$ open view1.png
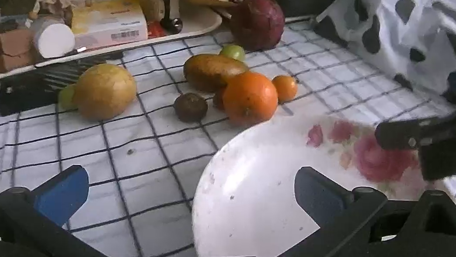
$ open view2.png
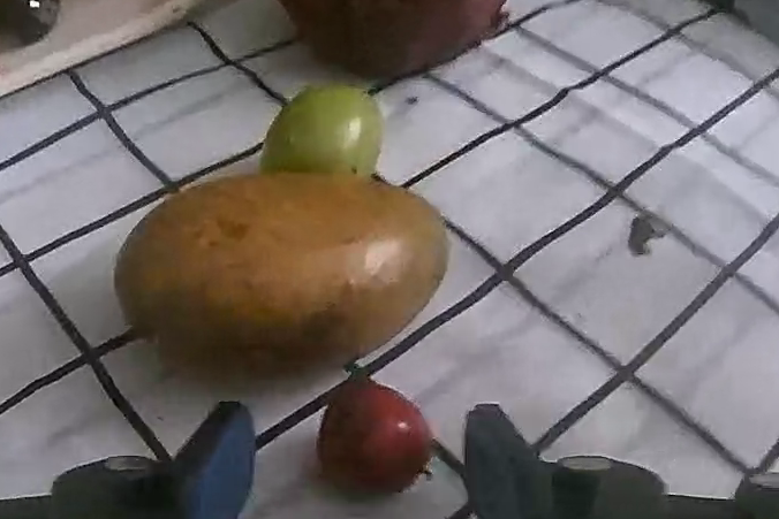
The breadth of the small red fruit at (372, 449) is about 0.023 metres.
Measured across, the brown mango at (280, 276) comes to 0.044 metres.
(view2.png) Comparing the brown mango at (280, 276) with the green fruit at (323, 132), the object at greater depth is the green fruit.
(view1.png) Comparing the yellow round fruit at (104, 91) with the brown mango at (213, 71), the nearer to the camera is the yellow round fruit.
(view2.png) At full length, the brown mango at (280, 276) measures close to 0.069 metres.
